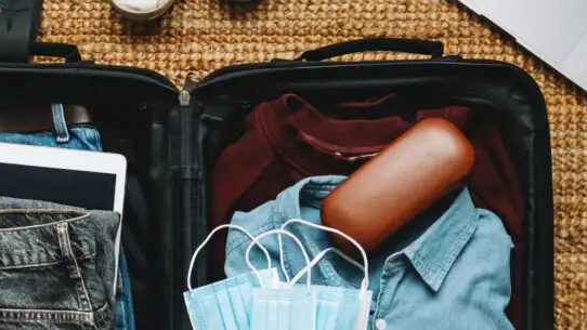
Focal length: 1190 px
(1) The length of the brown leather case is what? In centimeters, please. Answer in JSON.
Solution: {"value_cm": 15.3}
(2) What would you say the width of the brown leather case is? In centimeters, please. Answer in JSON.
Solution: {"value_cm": 6.5}
